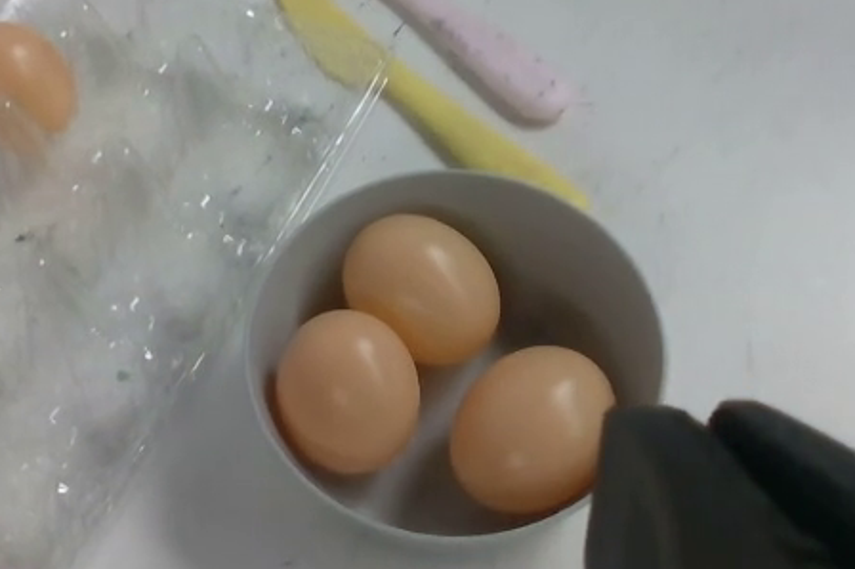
If I'm looking through this camera, how far away is the bowl in inches? Use a full sentence. -> As far as I can tell, the bowl is 14.5 inches from the camera.
need width of the tan-orange egg near x=344, y=377
(Unit: inches) Use a full sentence. -> The physical width of the tan-orange egg near x=344, y=377 comes out to 1.7 inches.
Please estimate how far the tan-orange egg near x=344, y=377 lies from the bowl near x=573, y=291. (Unit: inches) Use a full sentence. -> As the crow flies, the tan-orange egg near x=344, y=377 to the bowl near x=573, y=291 is 3.4 inches.
Estimate the camera's range to the tan-orange egg near x=344, y=377. (Unit: inches) Use a full sentence. -> The distance from the camera to the tan-orange egg near x=344, y=377 is 13.1 inches.
